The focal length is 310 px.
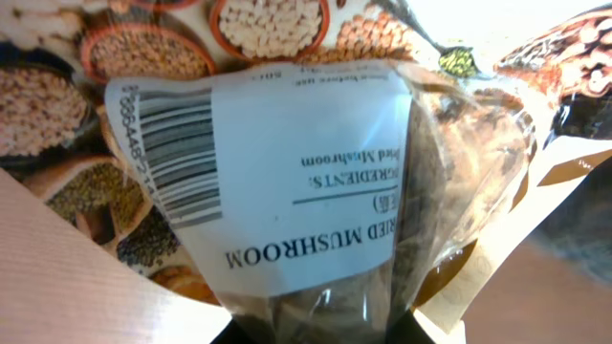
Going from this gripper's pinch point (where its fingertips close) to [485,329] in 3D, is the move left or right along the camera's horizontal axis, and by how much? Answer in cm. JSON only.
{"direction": "right", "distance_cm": 16.3}

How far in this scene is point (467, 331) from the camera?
278mm

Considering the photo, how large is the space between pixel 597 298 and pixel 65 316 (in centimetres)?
47.1

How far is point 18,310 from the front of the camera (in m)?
0.205

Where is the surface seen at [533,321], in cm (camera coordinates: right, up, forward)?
(21.5, -14.2, 29.4)

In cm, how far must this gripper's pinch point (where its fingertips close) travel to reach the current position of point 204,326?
17.1

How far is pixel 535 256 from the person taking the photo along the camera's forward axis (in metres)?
0.299

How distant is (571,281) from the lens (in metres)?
0.307

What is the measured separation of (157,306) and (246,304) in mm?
195

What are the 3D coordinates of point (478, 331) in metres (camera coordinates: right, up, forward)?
(0.155, -0.144, 0.280)

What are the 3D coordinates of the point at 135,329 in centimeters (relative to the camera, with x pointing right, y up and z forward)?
(-12.2, -11.1, 21.7)

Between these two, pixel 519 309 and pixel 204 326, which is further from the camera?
pixel 519 309

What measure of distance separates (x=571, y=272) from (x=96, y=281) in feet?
1.390

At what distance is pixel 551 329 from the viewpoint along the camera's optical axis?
0.298 m

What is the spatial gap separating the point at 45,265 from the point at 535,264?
410 millimetres

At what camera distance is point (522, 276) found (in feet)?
0.967

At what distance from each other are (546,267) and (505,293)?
5.5 cm

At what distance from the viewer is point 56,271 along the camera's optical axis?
0.211m

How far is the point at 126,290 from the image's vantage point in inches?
8.62

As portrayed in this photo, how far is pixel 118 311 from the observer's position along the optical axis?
8.52 inches

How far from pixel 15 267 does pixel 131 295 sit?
0.246 feet

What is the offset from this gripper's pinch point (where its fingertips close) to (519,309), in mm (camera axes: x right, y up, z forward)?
(202, -96, 196)

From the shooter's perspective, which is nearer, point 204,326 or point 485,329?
point 204,326
